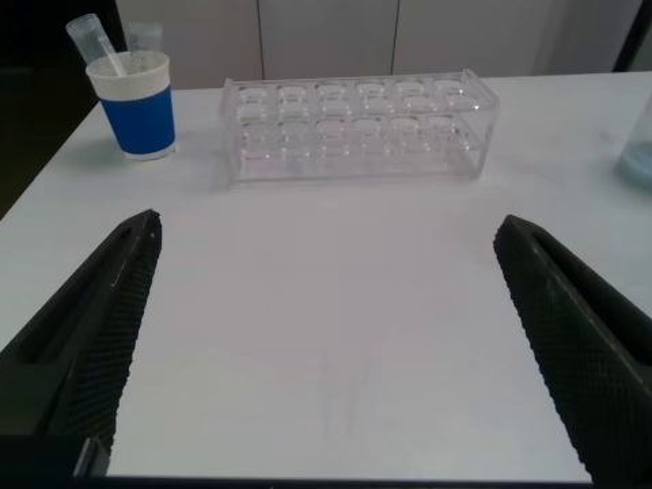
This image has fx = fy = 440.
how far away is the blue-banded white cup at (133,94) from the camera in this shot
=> 40.6 centimetres.
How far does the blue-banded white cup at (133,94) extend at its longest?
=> 10.5 centimetres.
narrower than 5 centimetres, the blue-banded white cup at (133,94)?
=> No.
